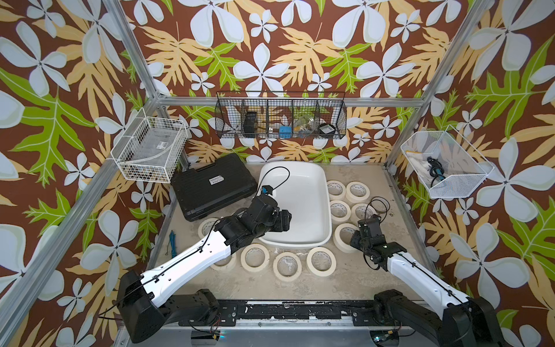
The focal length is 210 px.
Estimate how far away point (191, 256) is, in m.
0.458
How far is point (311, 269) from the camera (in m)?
0.824
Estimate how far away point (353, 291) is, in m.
0.812
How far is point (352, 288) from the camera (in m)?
0.818
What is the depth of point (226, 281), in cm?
83.0
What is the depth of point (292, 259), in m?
0.861
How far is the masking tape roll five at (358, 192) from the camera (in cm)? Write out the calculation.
True size ≈ 12.0 cm
Opposite edges: (358, 180), (358, 203)
Size in the image = 203 − 180 = 23 px
Distance from the camera = focal length × true size ÷ size in the image = 210 × 12.0 ÷ 23 = 109.6 cm
